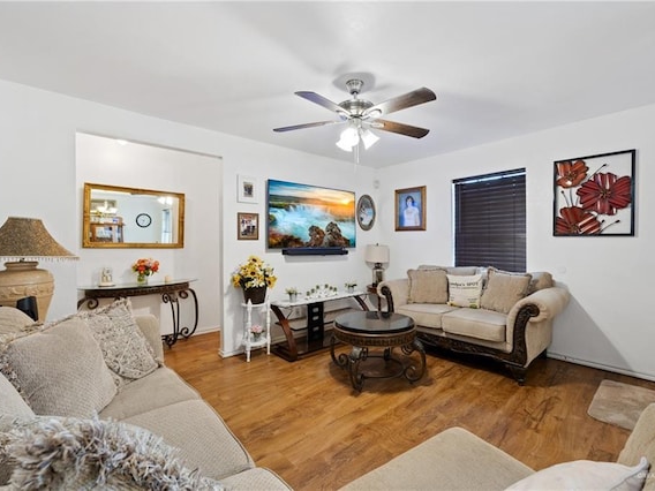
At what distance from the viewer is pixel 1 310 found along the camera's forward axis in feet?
5.35

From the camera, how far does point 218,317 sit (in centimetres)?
478

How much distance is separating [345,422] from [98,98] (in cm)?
318

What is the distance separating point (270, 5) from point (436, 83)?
1.34 m

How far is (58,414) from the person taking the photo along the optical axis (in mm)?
1239

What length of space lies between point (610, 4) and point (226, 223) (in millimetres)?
3352

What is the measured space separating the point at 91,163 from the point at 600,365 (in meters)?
5.73

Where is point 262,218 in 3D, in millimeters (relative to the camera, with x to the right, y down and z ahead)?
(-770, -321, 3891)

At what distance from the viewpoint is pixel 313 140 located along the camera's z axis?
12.3ft

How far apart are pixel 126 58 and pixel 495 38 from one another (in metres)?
2.28

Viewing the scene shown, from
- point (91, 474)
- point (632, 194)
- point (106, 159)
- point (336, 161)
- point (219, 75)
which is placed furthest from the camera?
point (336, 161)

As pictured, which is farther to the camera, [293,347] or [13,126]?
[293,347]

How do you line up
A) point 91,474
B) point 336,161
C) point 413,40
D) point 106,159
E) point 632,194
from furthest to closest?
point 336,161
point 106,159
point 632,194
point 413,40
point 91,474

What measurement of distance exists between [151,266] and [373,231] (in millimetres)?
3113

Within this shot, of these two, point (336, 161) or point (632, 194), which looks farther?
point (336, 161)

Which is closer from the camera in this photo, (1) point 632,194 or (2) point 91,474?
(2) point 91,474

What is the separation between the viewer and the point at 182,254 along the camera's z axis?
4.41 m

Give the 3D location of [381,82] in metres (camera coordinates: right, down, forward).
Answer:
(0.39, -1.20, 2.39)

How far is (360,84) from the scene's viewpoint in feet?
7.75

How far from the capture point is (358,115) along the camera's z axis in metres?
2.43

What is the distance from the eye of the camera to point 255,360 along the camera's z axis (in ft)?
11.4

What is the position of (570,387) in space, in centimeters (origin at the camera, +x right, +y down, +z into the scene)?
(204, 120, 270)

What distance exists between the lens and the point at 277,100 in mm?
2715
